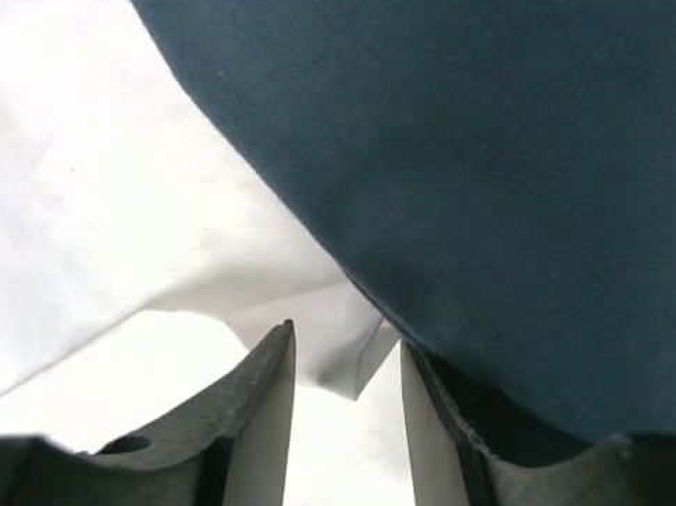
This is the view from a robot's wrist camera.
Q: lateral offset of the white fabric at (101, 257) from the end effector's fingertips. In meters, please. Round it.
It comes to 0.11 m left.

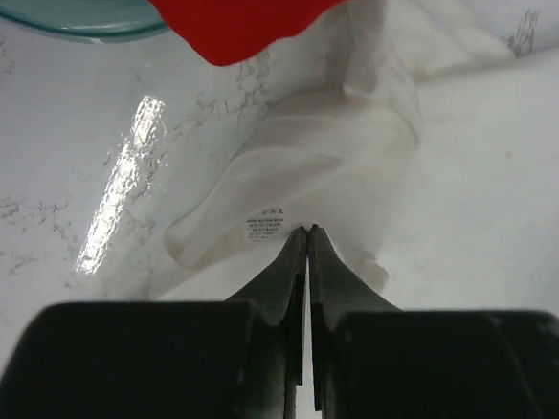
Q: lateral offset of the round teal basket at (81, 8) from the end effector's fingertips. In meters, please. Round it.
It comes to 0.08 m left.

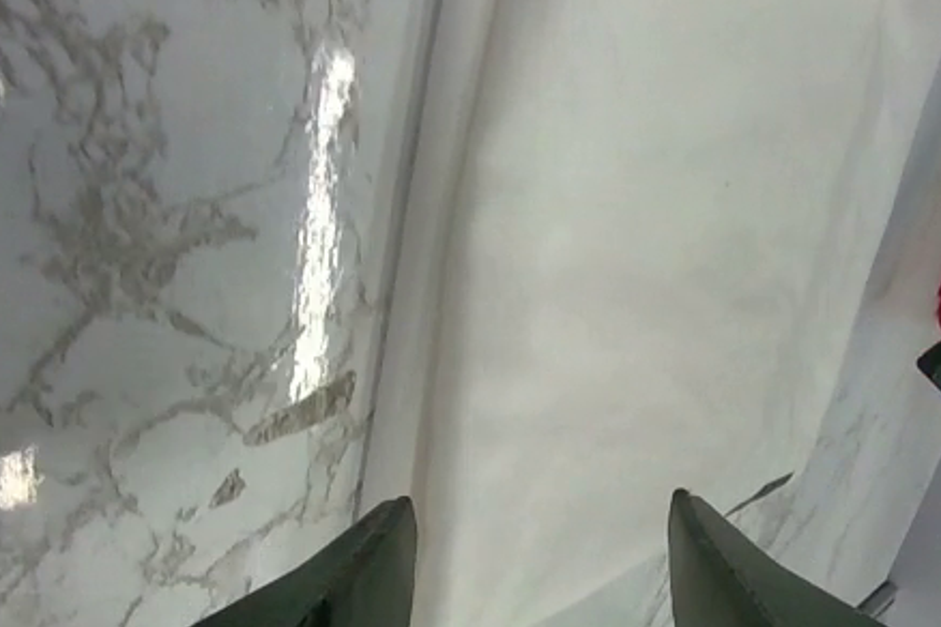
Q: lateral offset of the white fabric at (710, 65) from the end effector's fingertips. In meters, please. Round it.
It comes to 0.04 m right.

